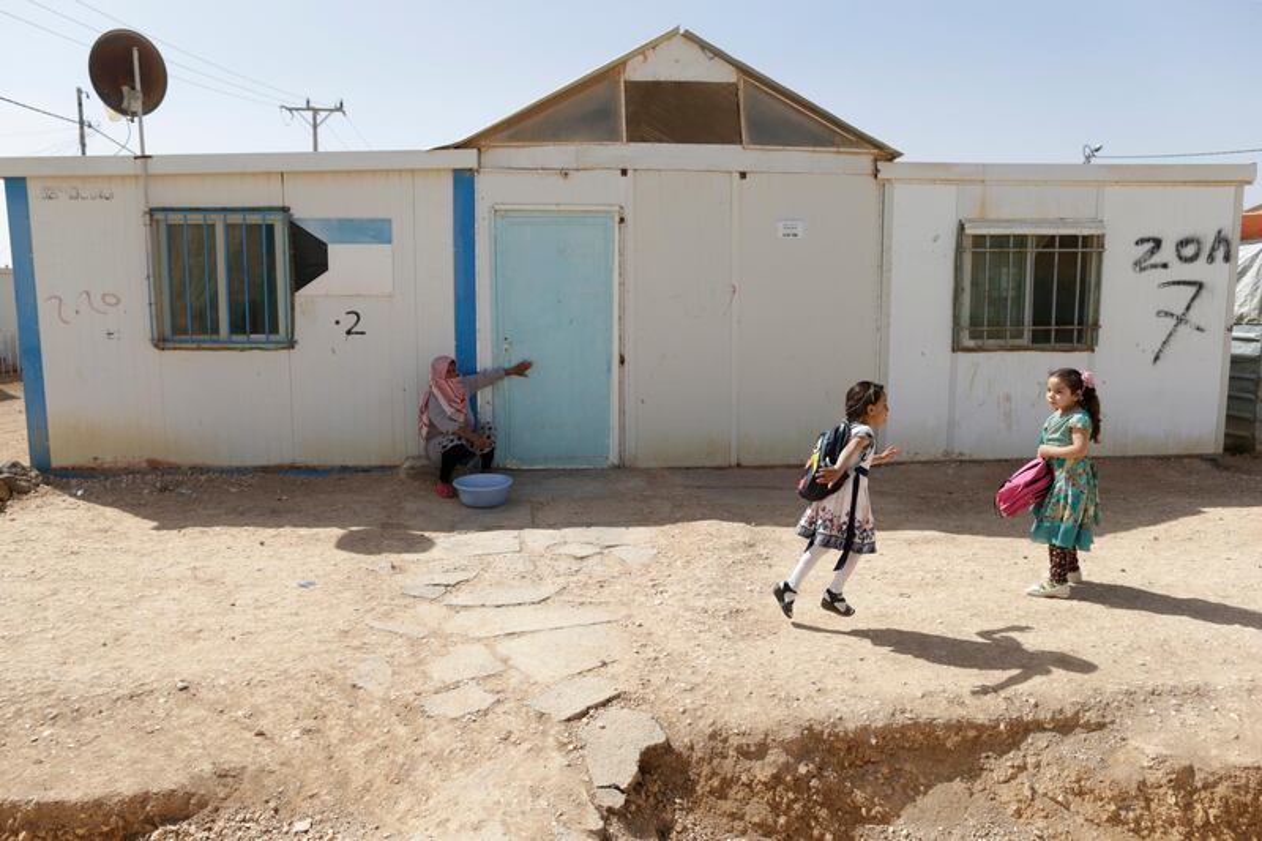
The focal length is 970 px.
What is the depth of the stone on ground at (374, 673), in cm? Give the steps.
Edge pixels: (352, 676), (392, 676)
Physical span ≈ 17.3 cm
Span in pixels = 392 - 352 = 40 px
Distance = focal length · physical span / span in pixels = 970 · 17.3 / 40 = 419.5 cm
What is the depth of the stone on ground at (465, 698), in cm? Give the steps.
Edge pixels: (427, 713), (490, 692)
Physical span ≈ 26.8 cm
Span in pixels = √((490 - 427)² + (713 - 692)²) = 66 px
Distance = focal length · physical span / span in pixels = 970 · 26.8 / 66 = 393.9 cm
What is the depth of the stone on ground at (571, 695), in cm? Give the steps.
Edge pixels: (542, 713), (610, 679)
Physical span ≈ 30.8 cm
Span in pixels = √((610 - 542)² + (713 - 679)²) = 76 px
Distance = focal length · physical span / span in pixels = 970 · 30.8 / 76 = 393.1 cm
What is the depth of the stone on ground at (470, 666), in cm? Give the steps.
Edge pixels: (429, 677), (499, 660)
Physical span ≈ 31.7 cm
Span in pixels = √((499 - 429)² + (677 - 660)²) = 72 px
Distance = focal length · physical span / span in pixels = 970 · 31.7 / 72 = 427.1 cm
